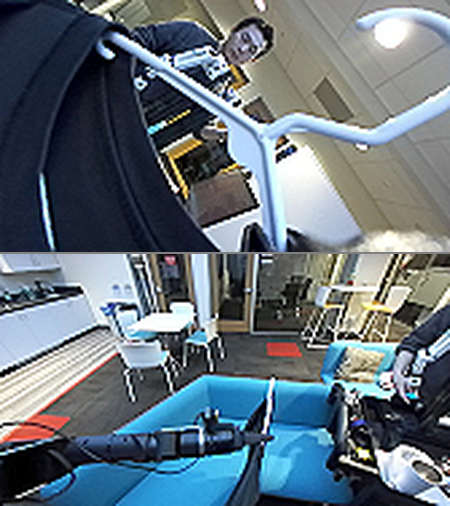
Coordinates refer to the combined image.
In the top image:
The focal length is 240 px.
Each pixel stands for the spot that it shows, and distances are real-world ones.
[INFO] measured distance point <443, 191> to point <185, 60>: 2840 millimetres
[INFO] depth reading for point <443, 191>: 2324 millimetres
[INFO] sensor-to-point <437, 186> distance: 2331 millimetres
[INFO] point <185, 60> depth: 859 millimetres
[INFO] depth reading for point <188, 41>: 1068 millimetres
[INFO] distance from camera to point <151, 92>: 1006 millimetres
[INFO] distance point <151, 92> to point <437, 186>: 2834 millimetres
